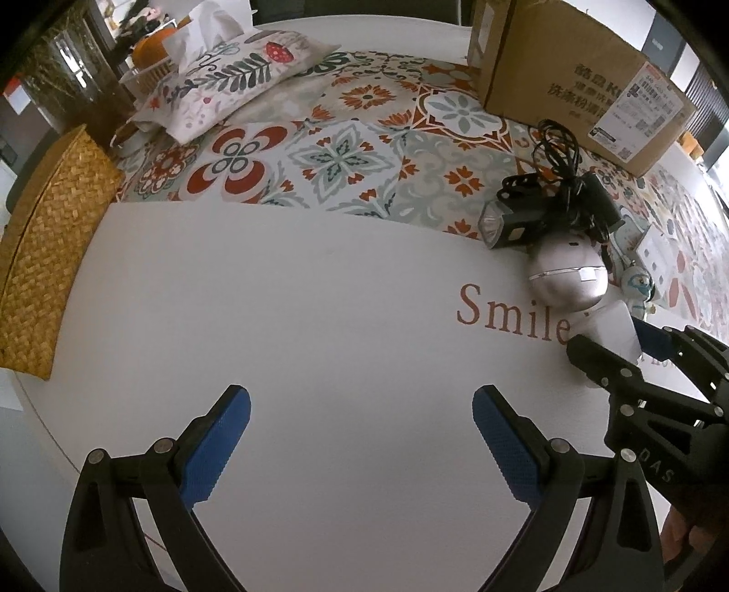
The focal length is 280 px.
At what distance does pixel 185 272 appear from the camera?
168 mm

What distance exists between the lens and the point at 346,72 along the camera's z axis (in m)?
0.24

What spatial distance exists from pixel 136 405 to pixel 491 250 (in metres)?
0.27

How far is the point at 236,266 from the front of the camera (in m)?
0.17

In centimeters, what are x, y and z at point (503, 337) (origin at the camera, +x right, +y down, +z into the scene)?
(8.2, 1.6, 14.6)

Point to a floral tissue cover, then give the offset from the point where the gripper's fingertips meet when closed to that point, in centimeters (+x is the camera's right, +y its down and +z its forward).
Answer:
[228,87], offset (-12.9, -25.1, 5.3)

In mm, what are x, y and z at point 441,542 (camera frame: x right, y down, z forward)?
(46, 134, 114)

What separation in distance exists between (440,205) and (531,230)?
0.06 metres

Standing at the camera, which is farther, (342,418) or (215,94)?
(215,94)

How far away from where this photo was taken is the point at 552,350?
5.58 inches

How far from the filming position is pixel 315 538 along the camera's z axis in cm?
11.9

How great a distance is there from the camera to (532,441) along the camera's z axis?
67mm

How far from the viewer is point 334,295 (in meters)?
0.16

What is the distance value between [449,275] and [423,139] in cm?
12.4

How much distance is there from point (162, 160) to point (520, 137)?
36.2cm

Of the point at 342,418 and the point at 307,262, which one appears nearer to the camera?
the point at 342,418

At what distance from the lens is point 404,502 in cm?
12.4

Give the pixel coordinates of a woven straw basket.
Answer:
(50, 260)

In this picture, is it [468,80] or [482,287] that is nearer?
[482,287]
